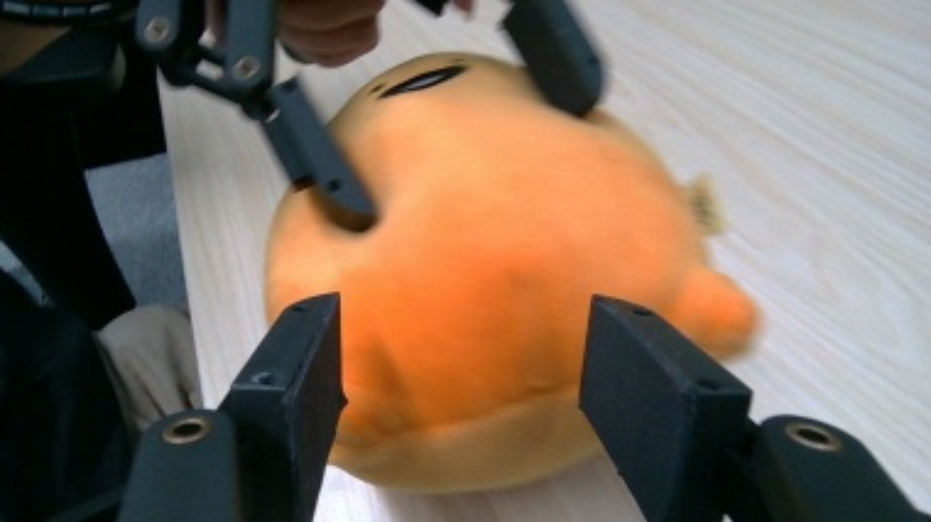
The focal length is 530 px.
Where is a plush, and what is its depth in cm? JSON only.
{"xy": [532, 202], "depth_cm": 11.8}
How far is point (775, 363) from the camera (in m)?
0.182
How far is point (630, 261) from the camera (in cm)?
10.5
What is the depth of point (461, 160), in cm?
12.5
